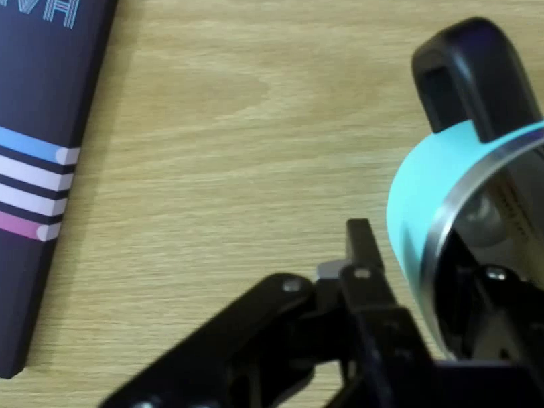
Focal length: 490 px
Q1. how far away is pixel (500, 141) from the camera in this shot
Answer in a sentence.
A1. Pixel (500, 141) has a depth from the camera of 147 millimeters.

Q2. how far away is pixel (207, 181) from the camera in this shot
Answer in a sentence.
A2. Pixel (207, 181) has a depth from the camera of 262 millimeters.

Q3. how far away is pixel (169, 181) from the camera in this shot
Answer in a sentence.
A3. Pixel (169, 181) has a depth from the camera of 264 millimeters.

